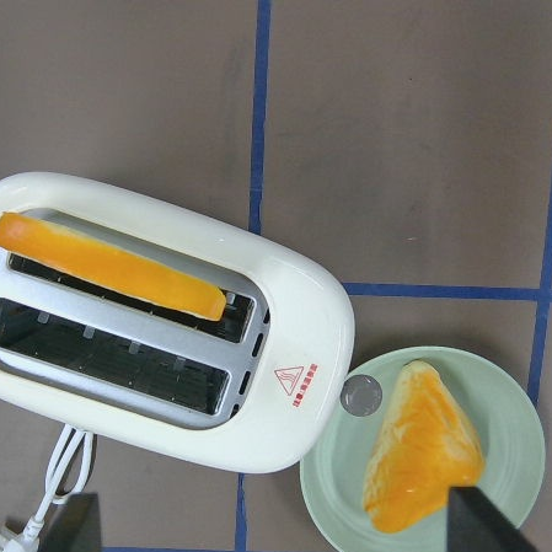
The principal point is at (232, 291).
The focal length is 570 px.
Using camera axes x right, y down, z forward, what displacement in inches would take the gripper's fingertips to the white two-slot toaster? -> [-0.3, -0.2, 5.9]
